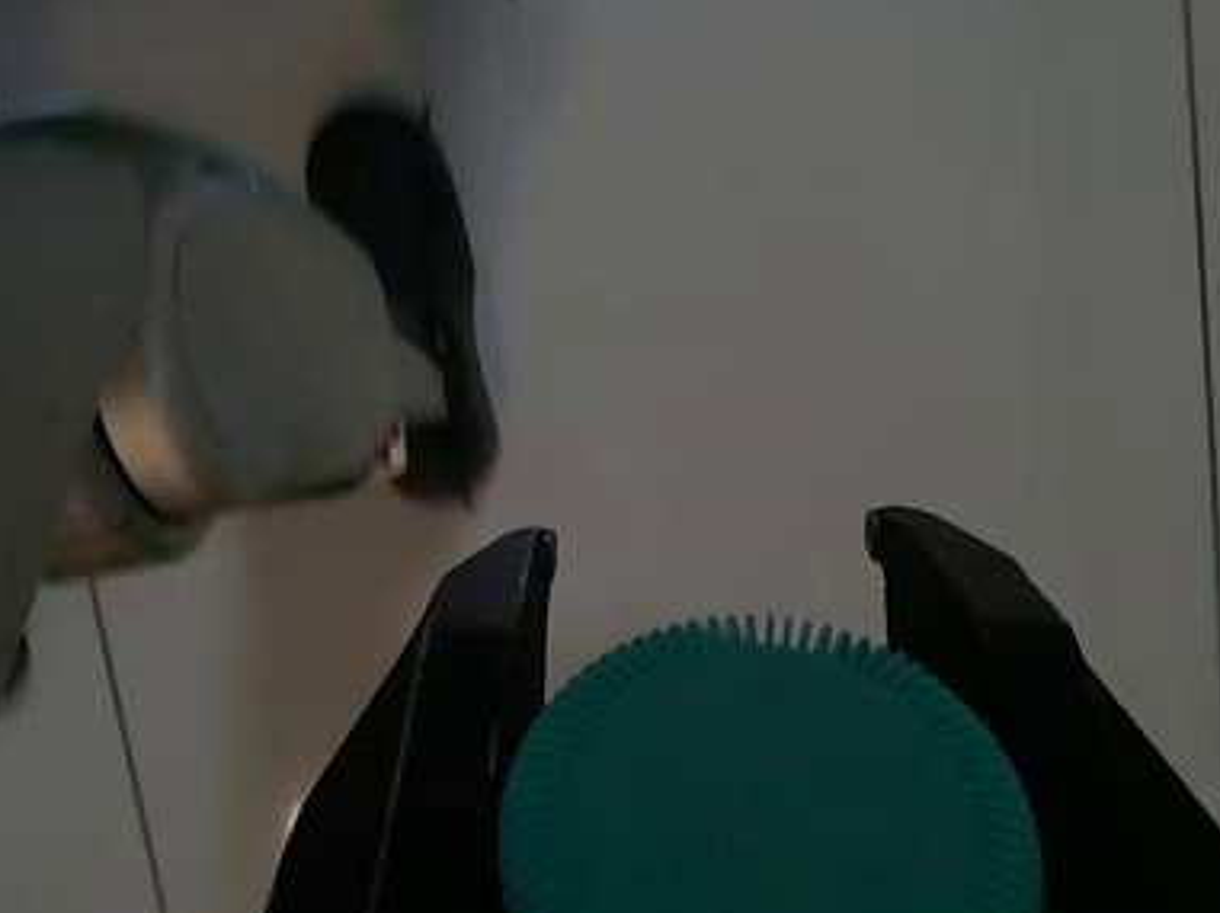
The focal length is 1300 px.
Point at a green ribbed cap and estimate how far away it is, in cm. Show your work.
Position in the image: (773, 850)
Opposite edges: (504, 868), (1039, 868)
Size in pixels = 1039 − 504 = 535 px
Physical size ≈ 2.8 cm
Depth = focal length × physical size / size in pixels = 1300 × 2.8 / 535 = 6.8 cm
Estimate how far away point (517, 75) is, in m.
0.625
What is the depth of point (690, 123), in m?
0.630
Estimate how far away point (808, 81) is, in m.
0.629
